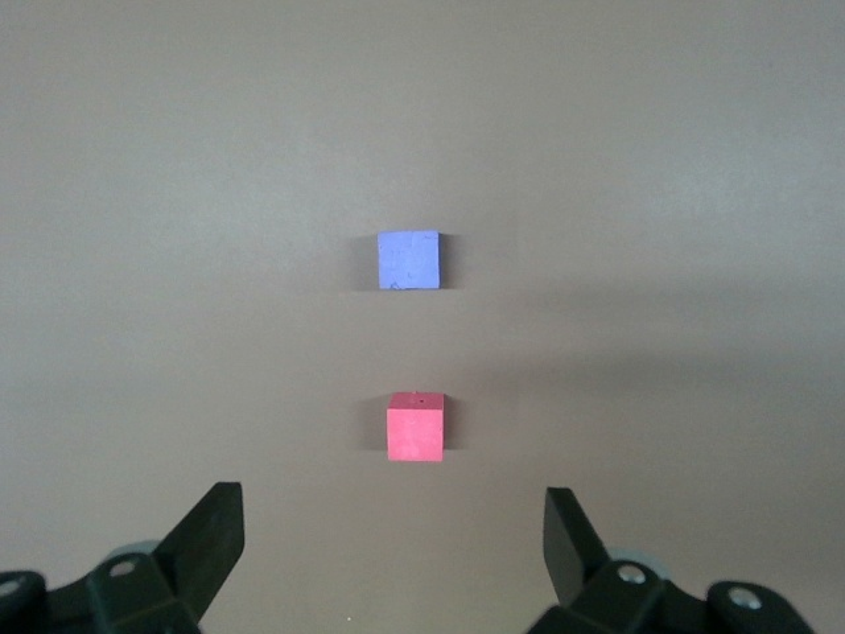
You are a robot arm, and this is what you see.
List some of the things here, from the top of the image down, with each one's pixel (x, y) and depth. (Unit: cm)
1. blue cube: [407, 259]; 52.5 cm
2. pink cube: [415, 420]; 55.2 cm

